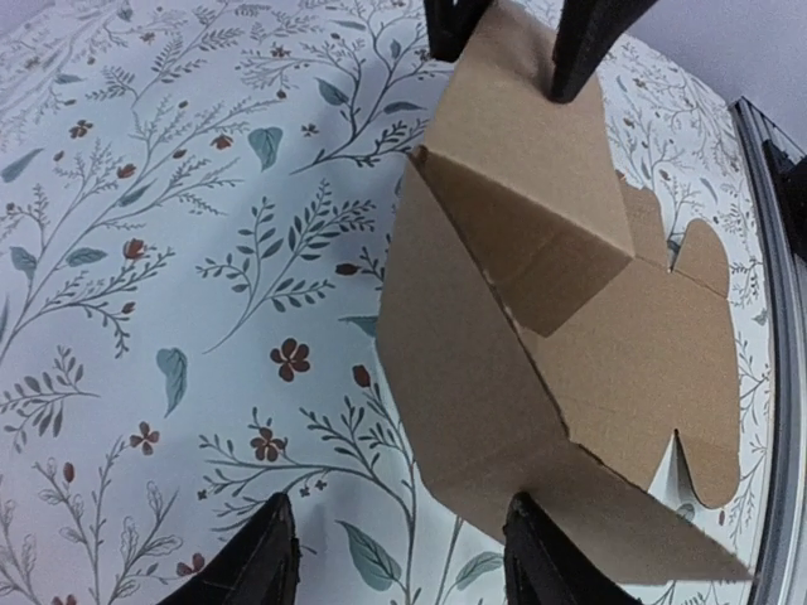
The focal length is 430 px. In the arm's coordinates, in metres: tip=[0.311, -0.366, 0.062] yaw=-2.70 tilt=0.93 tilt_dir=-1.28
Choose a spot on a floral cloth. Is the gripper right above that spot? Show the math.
Floral cloth: at (203, 151)
Where the gripper would land: (368, 512)
Offset right in the picture ~ -0.096 m
Offset up in the picture ~ 0.168 m
Picture right, in the arm's axes = (cos(yaw), sin(yaw)) = (cos(-2.70), sin(-2.70)) = (-0.904, -0.427)
Picture up, in the arm's axes = (-sin(yaw), cos(yaw)) = (0.427, -0.904)
Move = offset right * picture right + offset up * picture up = -0.096 * (-0.904, -0.427) + 0.168 * (0.427, -0.904) = (0.159, -0.111) m
New position = tip + move = (0.311, -0.366) + (0.159, -0.111) = (0.470, -0.477) m
Length of the move = sqrt(0.159**2 + (-0.111)**2) = 0.194 m
Lined up (within 0.02 m)? 0.194 >= 0.02, so no
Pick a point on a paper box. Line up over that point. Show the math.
Paper box: at (547, 353)
Where the gripper would land: (368, 512)
Offset right in the picture ~ 0.079 m
Offset up in the picture ~ 0.068 m
Picture right, in the arm's axes = (cos(yaw), sin(yaw)) = (cos(-2.70), sin(-2.70)) = (-0.904, -0.427)
Picture up, in the arm's axes = (-sin(yaw), cos(yaw)) = (0.427, -0.904)
Move = offset right * picture right + offset up * picture up = 0.079 * (-0.904, -0.427) + 0.068 * (0.427, -0.904) = (-0.042, -0.095) m
New position = tip + move = (0.311, -0.366) + (-0.042, -0.095) = (0.269, -0.461) m
Length of the move = sqrt((-0.042)**2 + (-0.095)**2) = 0.104 m
Lined up before the move (within 0.02 m)? 0.104 >= 0.02, so no
